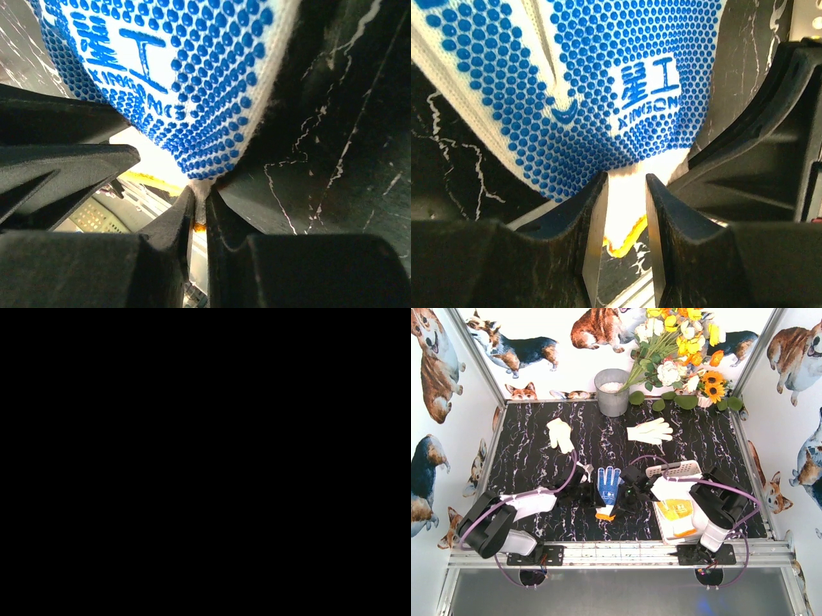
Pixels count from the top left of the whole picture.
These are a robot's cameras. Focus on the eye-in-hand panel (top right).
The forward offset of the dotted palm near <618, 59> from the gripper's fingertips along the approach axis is 2.1 centimetres.
